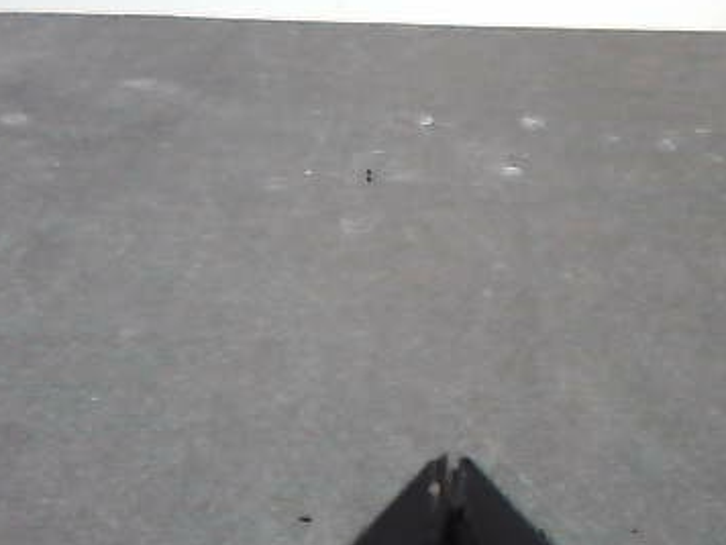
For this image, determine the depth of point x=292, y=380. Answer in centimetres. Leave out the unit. 34.2
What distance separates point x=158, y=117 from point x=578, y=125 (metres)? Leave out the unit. 0.247
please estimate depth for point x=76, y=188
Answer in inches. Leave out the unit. 18.9
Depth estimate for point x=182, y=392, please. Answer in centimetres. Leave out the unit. 33.6
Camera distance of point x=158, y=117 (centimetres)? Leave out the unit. 55.9
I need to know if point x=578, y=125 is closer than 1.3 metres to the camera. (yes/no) yes
